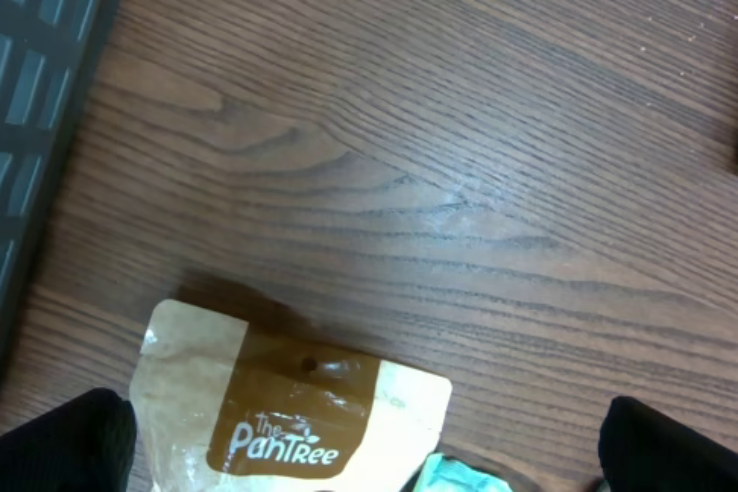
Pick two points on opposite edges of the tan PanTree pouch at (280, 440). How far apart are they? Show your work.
Real span ~ 14.3 cm
Opposite edges: (130, 398), (411, 477)
Span in the image = sqrt((411 - 130)**2 + (477 - 398)**2) = 292 px
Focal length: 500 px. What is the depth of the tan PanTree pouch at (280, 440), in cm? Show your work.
Depth = focal length * real span / span in the image = 500 * 14.3 / 292 = 24.5 cm
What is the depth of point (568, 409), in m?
0.270
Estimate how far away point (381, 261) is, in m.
0.255
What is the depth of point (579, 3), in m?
0.248
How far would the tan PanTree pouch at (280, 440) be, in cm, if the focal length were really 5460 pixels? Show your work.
Depth = focal length * real span / span in the image = 5460 * 14.3 / 292 = 267.4 cm
